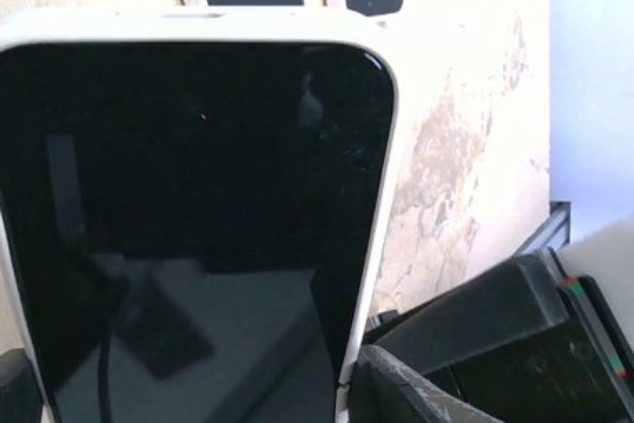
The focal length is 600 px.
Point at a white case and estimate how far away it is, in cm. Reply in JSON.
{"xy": [44, 25], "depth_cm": 8.8}
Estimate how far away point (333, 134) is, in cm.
10.0
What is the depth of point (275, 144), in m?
0.100
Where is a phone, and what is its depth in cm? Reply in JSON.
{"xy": [180, 133], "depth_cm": 9.8}
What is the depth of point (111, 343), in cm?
12.5
